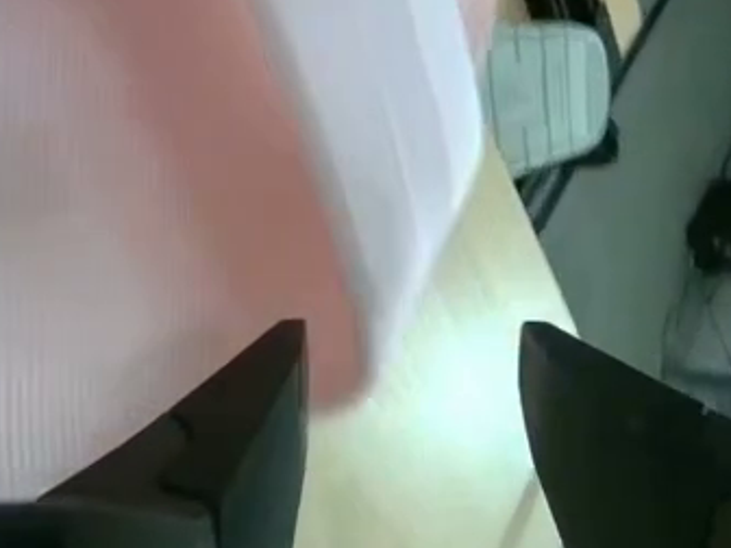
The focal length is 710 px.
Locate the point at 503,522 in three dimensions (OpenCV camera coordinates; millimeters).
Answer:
(51, 92, 268)

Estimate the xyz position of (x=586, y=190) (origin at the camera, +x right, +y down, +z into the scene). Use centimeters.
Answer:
(78.2, -30.0, 250.3)

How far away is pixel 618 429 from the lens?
75 mm

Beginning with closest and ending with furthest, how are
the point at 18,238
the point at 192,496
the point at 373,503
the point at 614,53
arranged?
the point at 192,496, the point at 18,238, the point at 373,503, the point at 614,53

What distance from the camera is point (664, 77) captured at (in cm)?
295.1

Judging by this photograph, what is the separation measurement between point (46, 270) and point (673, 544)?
0.299 ft

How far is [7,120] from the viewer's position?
0.325ft

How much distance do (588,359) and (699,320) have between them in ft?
11.863

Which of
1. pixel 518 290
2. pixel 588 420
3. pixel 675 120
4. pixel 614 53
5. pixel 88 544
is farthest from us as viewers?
pixel 675 120

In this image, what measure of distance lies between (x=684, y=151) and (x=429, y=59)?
11.111ft

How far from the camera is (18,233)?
0.343 ft

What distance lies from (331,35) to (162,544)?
0.070m

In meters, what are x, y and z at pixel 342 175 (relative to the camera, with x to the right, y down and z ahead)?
(-0.003, -0.014, 0.103)

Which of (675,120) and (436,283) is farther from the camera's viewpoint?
(675,120)

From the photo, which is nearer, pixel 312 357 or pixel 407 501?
pixel 312 357

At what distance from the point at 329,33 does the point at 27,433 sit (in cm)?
7.6

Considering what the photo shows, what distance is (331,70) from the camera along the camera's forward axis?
0.097 meters

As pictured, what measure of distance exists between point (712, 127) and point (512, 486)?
11.903ft

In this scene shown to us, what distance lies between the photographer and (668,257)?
3.104 meters

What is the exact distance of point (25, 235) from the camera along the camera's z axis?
0.345 feet

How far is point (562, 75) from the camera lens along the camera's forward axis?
0.440 meters

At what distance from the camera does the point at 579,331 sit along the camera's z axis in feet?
8.344

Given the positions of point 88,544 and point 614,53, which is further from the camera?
point 614,53
